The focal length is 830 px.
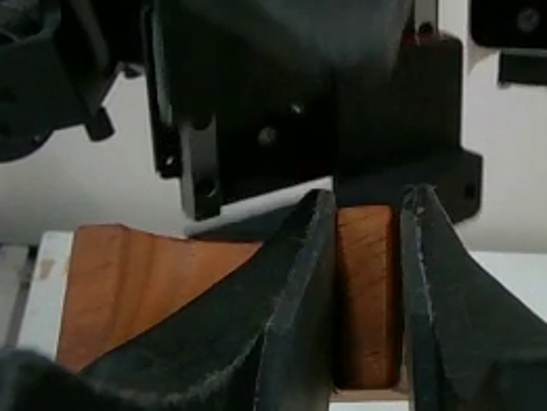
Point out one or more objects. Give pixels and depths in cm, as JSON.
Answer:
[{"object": "arch block", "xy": [145, 296], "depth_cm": 15.8}]

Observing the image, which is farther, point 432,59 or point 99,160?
point 99,160

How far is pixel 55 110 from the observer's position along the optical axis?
302 mm

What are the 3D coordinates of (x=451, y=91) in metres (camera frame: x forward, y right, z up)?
(0.264, 0.058, 0.037)

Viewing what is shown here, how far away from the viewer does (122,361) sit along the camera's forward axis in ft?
0.27

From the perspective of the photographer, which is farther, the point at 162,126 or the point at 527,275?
the point at 527,275

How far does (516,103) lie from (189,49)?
0.57 meters

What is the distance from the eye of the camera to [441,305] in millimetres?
92

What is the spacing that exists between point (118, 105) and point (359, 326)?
0.59m

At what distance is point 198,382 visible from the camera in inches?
2.83

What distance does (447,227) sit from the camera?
12.0 centimetres

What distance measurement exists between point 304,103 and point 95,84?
0.10m

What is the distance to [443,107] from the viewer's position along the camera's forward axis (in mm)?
265

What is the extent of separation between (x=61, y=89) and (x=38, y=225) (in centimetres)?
48.1

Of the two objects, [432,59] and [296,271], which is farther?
[432,59]

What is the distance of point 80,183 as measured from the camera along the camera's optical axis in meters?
0.74

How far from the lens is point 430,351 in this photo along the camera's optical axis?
0.265 ft

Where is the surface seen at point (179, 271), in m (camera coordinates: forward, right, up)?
(0.157, -0.017, -0.012)
